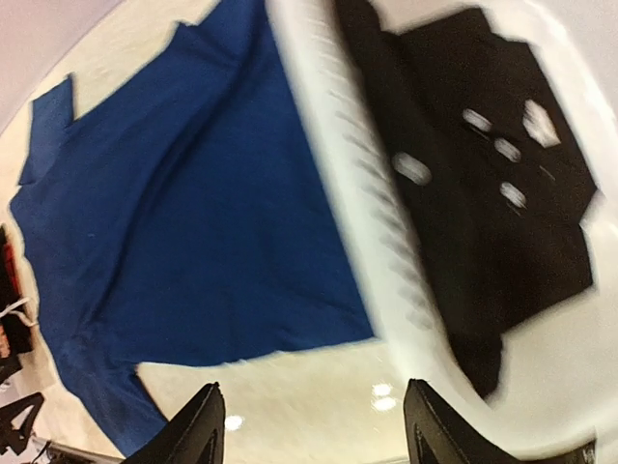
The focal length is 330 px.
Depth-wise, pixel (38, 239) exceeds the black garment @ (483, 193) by 18.3cm.
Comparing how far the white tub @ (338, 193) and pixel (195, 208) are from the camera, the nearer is the white tub @ (338, 193).
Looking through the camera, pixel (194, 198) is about 33.3cm away.
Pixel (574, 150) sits 22.4cm from the camera.
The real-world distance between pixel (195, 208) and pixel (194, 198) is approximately 1.0cm.
